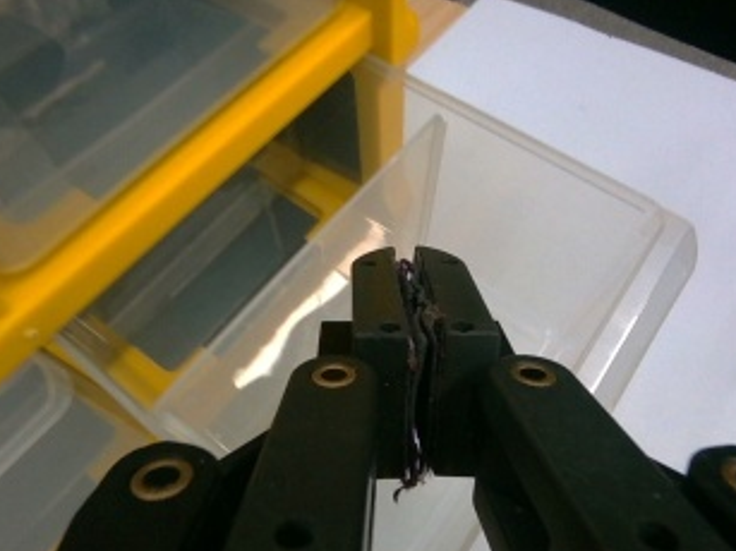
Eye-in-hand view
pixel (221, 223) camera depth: 23.2 cm.
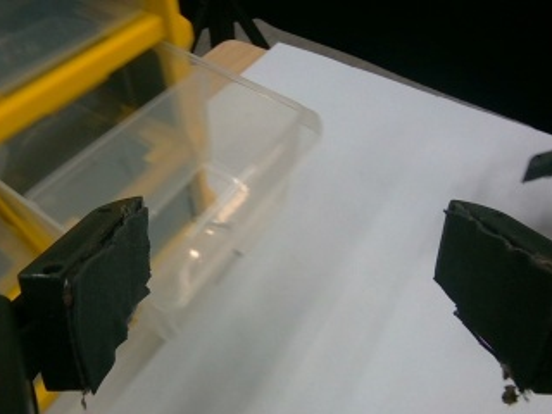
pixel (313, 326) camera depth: 31.8 cm.
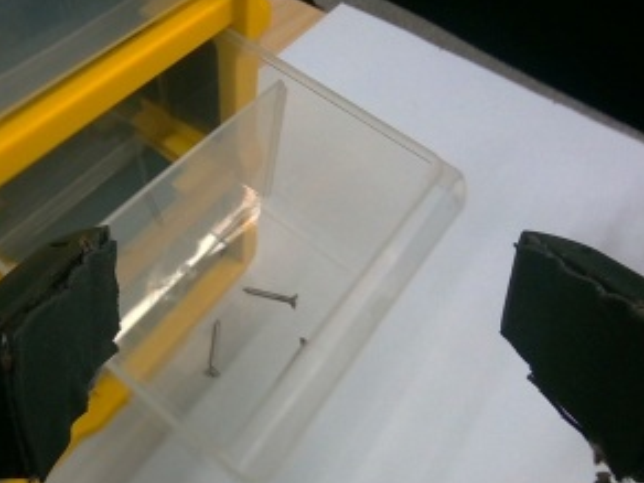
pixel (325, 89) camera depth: 17.5 cm.
